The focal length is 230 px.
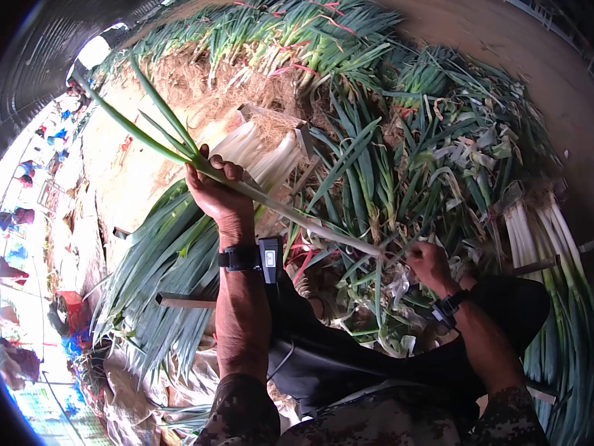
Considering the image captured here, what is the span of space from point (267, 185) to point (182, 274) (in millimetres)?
362

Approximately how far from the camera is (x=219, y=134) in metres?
1.24

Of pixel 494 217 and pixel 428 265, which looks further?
pixel 494 217

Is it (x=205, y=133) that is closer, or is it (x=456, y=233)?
(x=456, y=233)

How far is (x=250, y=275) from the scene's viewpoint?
1.080 ft

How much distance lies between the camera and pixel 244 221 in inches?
13.42

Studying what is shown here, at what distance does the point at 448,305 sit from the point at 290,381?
0.33 m

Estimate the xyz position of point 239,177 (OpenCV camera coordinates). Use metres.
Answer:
(-0.096, -0.074, 0.362)

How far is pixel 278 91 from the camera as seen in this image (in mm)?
1043

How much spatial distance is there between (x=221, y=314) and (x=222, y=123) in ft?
4.13

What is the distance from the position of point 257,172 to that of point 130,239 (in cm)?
45.5

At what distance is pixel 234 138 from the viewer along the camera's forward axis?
0.75 m

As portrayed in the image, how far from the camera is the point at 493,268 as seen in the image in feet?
1.74

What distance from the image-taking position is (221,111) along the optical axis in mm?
1310

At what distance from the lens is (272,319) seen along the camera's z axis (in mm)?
348

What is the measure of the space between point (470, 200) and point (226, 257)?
863 millimetres

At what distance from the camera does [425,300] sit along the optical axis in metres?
0.69

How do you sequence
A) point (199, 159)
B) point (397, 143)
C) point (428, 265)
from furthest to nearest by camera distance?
1. point (397, 143)
2. point (428, 265)
3. point (199, 159)

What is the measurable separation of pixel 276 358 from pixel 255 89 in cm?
129.0

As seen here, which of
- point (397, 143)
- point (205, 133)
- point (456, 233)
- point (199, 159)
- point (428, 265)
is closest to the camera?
point (199, 159)

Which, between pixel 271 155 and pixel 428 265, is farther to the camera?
pixel 271 155

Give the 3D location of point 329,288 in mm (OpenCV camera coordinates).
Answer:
(117, 245, 818)

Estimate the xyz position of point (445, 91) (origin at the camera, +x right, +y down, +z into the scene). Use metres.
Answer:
(0.757, -0.695, 0.854)
